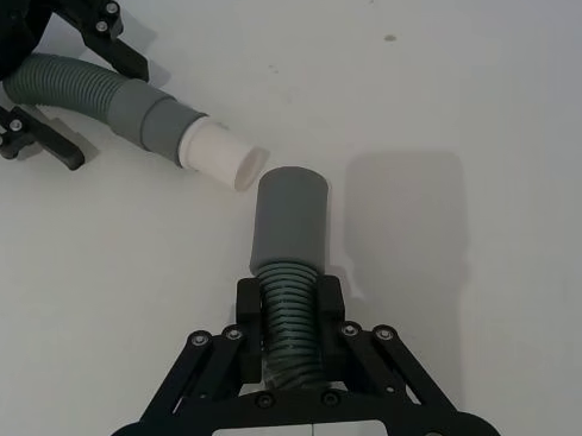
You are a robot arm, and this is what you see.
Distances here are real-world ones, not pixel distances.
[request] Work out how far the point at 495,101 is from the point at 94,127.
[reply] Looks like 183 millimetres.
[request] Let me know the depth of the point at 200,291.
[reply] About 184 millimetres from the camera.
[request] How far off is the point at 200,291 from the point at 408,61?
[reply] roughly 139 millimetres
[request] Using depth, how far is the point at 220,239 from the point at 291,37?
[reply] Around 108 millimetres.
[request] How far does the point at 94,127 lie from the point of view of this shot?
[reply] Estimated at 222 millimetres.
[request] Determine whether the point at 495,101 is positioned at a distance of less than 90 millimetres from the camera. Reply YES or NO.
[reply] NO
[request] If I'm looking through this camera, how far away is the point at 525,209?
[reply] I'd say 183 millimetres.
